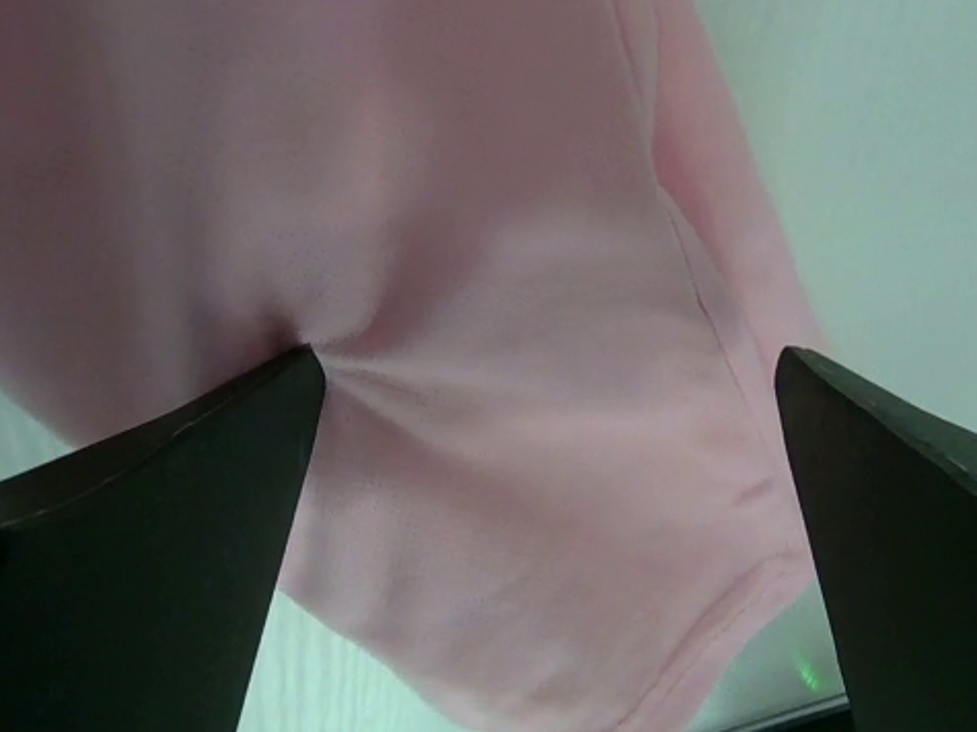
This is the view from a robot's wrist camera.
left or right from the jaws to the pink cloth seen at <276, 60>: Left
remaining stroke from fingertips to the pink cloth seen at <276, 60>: 0.02 m
